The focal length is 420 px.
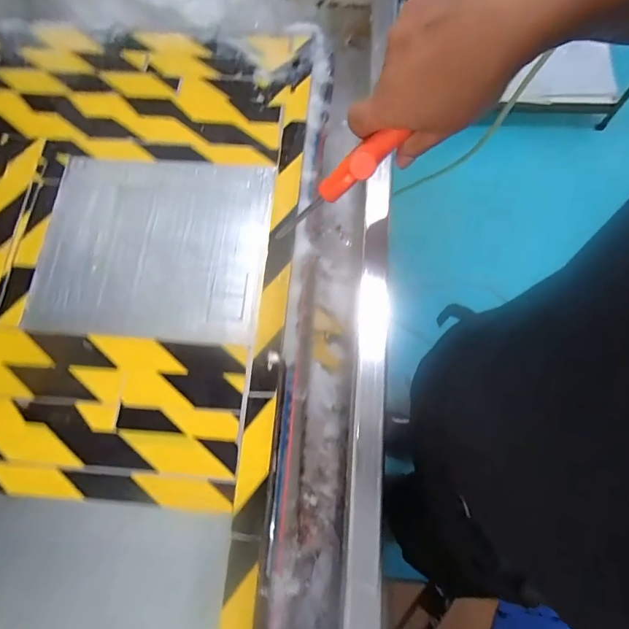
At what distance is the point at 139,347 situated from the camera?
1.583ft

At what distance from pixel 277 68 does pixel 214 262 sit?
31.0 centimetres

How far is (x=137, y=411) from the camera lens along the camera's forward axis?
0.459m

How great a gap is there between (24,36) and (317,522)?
849 mm

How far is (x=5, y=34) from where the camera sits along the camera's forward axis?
64.9cm

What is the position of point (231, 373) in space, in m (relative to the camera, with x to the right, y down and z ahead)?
(-0.094, 0.068, 0.468)

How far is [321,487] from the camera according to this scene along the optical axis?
0.627 m

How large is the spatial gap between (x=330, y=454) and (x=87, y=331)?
37.9cm

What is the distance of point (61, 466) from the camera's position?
43.9 cm

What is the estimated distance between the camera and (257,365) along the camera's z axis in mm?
470

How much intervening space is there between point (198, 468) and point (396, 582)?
0.733 m

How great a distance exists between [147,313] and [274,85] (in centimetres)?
36.7

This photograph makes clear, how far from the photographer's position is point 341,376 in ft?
2.212

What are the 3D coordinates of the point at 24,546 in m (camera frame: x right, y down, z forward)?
(-0.293, 0.235, 0.419)

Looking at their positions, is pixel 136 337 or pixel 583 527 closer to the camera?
pixel 583 527

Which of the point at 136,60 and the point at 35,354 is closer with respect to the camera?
the point at 35,354

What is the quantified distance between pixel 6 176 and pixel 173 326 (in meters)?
0.324

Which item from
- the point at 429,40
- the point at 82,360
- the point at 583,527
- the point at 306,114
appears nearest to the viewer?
the point at 429,40

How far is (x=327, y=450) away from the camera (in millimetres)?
640

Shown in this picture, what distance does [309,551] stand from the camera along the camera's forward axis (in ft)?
1.881

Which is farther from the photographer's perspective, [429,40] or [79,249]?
[79,249]

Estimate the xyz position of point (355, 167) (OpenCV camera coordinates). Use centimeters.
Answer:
(3.1, -11.0, 31.5)

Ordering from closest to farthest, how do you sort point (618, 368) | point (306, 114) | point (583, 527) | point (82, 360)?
point (583, 527)
point (618, 368)
point (82, 360)
point (306, 114)
